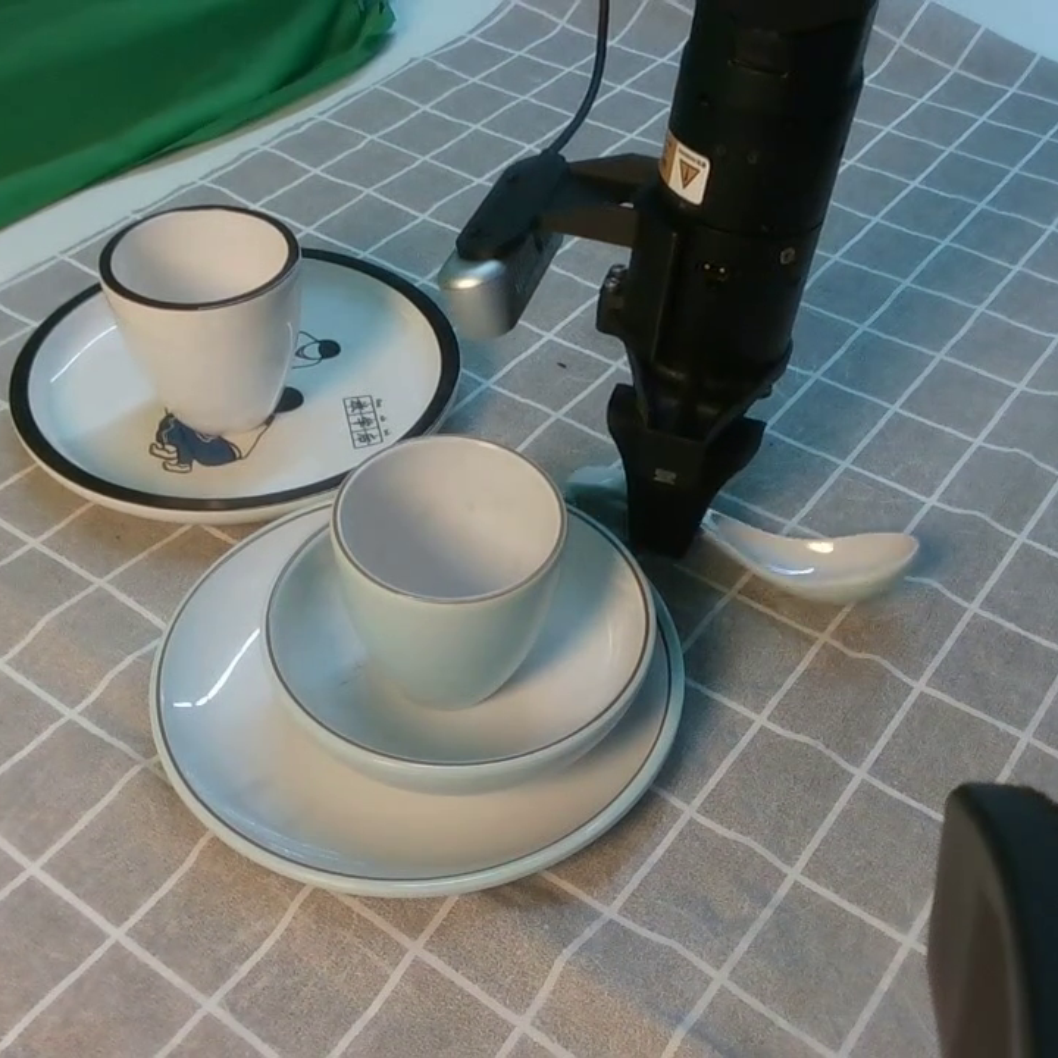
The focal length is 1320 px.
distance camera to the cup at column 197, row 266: 546 millimeters
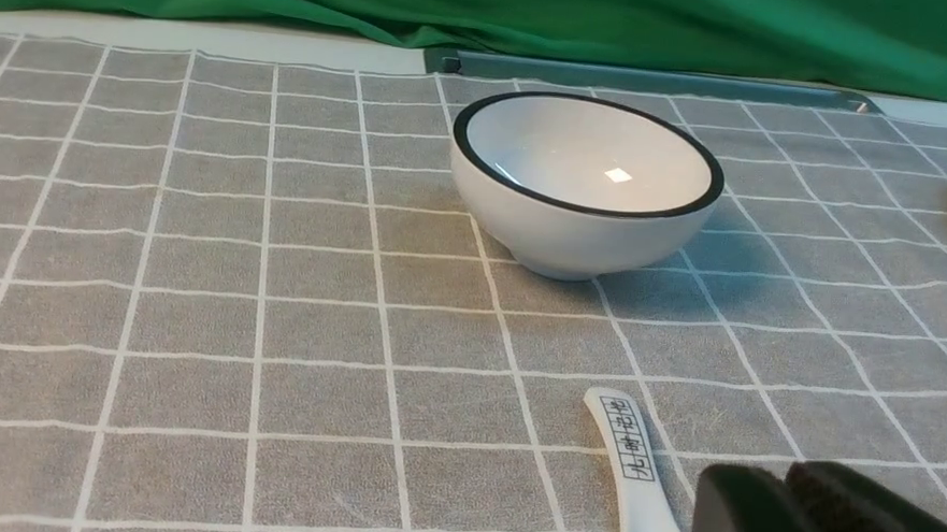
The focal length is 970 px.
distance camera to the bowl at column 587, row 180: 447 millimeters
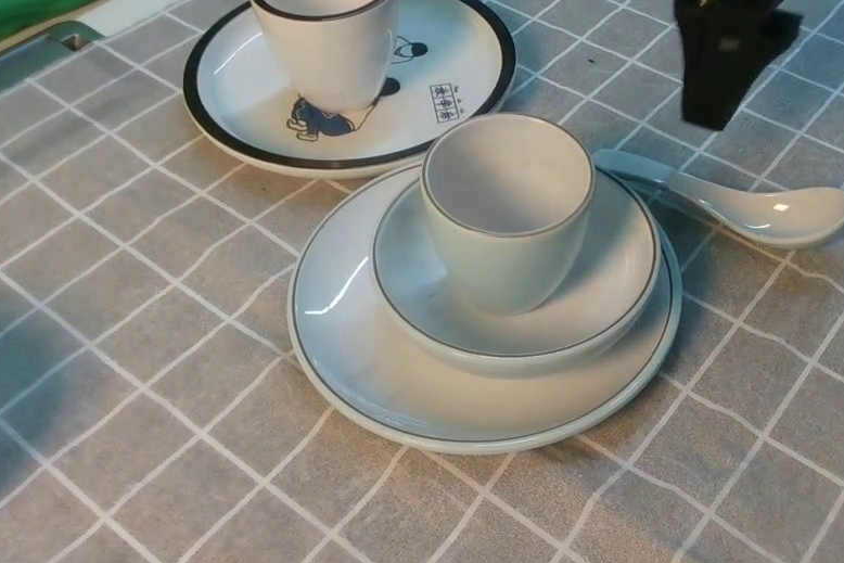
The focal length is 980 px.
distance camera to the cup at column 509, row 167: 434 millimeters
